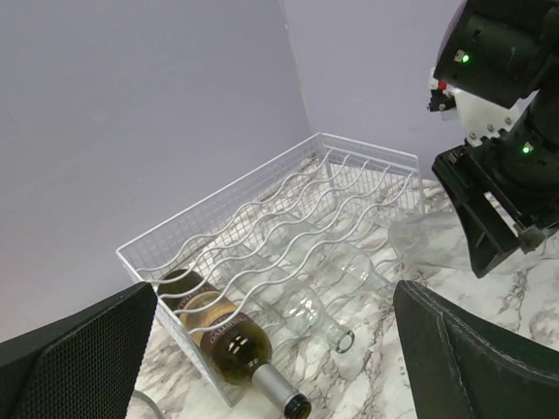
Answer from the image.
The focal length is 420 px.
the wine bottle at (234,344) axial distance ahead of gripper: 13.2cm
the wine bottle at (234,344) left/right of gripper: Left
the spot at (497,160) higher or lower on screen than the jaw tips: Higher
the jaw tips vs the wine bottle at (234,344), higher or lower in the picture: Higher
